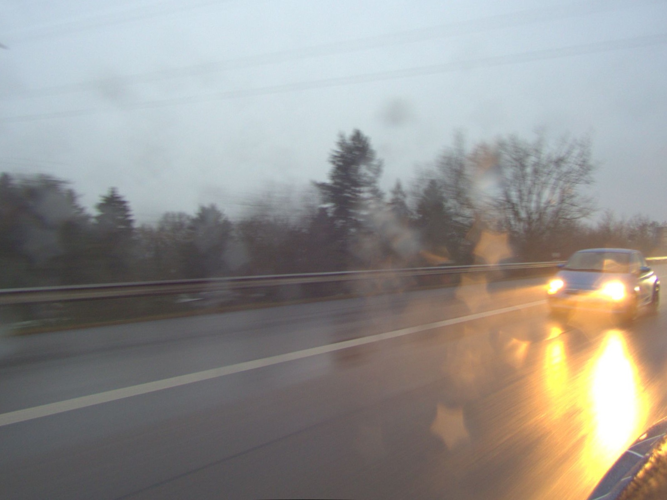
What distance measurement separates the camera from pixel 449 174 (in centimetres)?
3339

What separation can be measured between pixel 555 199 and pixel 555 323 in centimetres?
3350

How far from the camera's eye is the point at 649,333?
7.59m

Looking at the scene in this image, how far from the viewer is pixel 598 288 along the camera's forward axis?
9.21 meters

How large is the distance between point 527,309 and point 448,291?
386cm

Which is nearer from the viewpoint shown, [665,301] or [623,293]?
[623,293]

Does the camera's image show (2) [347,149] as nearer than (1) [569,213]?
Yes

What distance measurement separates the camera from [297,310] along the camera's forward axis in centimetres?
948

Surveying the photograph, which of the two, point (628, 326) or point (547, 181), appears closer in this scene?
point (628, 326)

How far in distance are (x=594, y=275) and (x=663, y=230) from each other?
66302 mm

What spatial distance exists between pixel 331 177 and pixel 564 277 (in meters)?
46.6

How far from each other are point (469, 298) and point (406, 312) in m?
3.70

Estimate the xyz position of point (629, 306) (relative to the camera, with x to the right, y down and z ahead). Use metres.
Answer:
(6.11, 1.11, 9.01)

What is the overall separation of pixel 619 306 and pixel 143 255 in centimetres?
1316

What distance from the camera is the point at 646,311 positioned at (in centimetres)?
988

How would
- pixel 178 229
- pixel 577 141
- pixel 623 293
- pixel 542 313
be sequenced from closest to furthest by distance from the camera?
pixel 623 293
pixel 542 313
pixel 178 229
pixel 577 141

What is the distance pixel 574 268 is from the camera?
9.76m

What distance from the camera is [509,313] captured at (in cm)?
952

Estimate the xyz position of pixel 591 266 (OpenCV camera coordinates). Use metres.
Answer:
(5.67, 0.35, 9.53)

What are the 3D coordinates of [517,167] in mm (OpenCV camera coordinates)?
(15615, -6786, 36384)

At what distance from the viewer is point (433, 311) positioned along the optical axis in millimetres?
9719

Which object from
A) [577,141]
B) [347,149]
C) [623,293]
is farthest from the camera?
[577,141]

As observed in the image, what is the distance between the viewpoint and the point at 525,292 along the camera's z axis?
45.5 feet
